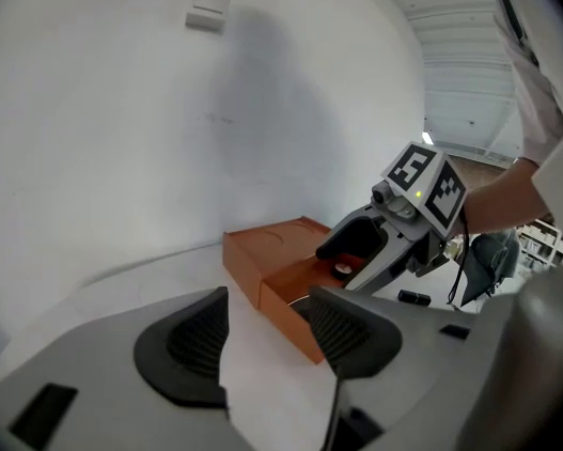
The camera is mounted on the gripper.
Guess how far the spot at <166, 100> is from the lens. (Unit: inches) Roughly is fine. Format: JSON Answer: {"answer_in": 9}
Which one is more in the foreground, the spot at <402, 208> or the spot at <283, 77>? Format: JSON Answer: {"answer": "spot at <402, 208>"}
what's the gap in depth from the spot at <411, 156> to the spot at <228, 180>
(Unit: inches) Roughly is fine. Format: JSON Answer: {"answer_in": 8}
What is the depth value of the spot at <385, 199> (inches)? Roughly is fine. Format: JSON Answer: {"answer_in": 7}
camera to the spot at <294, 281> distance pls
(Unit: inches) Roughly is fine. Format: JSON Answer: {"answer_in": 12}
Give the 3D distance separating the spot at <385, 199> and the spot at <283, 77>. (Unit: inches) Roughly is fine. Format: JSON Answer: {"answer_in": 16}
